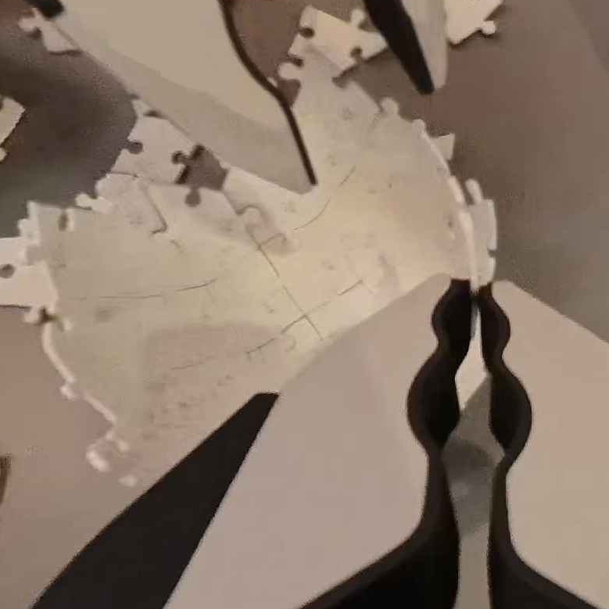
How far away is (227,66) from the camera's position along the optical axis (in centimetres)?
13.3

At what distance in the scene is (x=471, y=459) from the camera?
8.57 inches

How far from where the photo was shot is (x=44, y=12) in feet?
0.405

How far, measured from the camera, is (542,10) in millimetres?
252

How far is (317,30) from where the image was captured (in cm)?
27.4

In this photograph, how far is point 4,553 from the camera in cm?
25.8
